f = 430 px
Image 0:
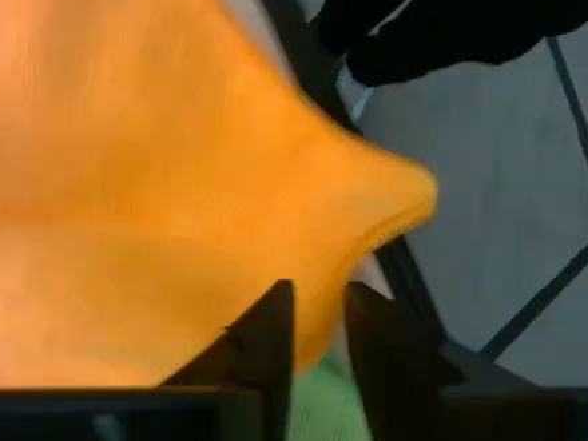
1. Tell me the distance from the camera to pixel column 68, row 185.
13.8 centimeters
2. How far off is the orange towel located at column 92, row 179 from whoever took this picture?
14.2 centimeters
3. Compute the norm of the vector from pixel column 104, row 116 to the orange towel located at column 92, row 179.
2.2 centimeters
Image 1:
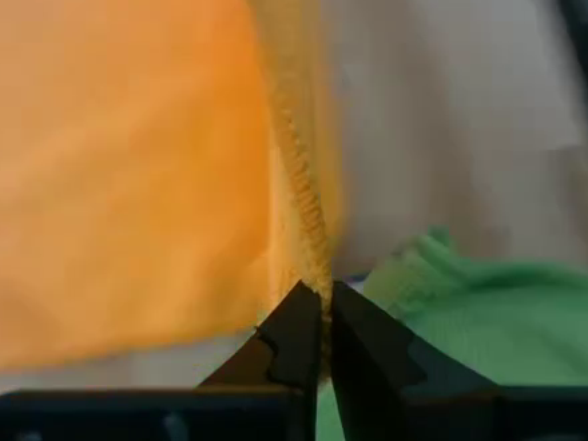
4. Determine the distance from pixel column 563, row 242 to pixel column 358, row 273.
9.9 centimeters
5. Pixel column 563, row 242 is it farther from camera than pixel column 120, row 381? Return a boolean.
True
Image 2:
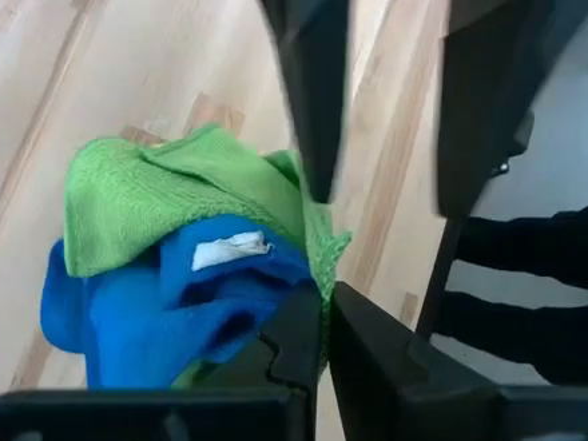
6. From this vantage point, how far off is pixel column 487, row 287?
146.3 centimeters
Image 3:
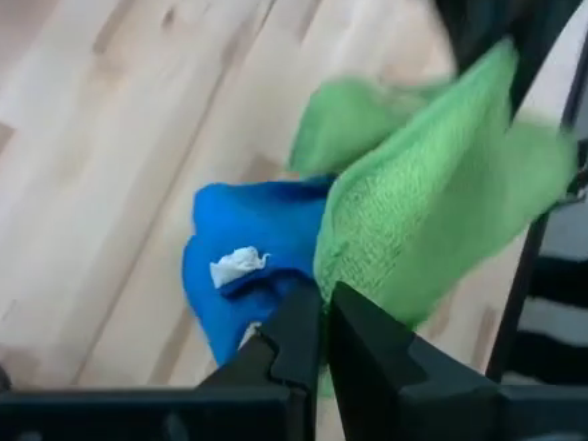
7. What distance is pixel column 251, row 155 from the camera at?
42.1 centimeters
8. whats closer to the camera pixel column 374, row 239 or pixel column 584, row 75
Pixel column 374, row 239
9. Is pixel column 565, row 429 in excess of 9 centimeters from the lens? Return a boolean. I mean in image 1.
False
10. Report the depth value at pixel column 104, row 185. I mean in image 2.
15.5 centimeters
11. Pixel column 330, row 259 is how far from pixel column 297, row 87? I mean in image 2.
4.3 centimeters
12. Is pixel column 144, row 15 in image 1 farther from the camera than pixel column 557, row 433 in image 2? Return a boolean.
True
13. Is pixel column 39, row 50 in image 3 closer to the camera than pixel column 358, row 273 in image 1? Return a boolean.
False
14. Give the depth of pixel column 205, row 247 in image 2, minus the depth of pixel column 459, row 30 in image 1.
-6.7 centimeters
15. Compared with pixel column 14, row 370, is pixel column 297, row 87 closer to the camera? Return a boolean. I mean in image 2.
True
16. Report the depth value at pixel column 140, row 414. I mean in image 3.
3.4 centimeters
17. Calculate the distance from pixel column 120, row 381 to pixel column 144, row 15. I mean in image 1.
15.4 centimeters
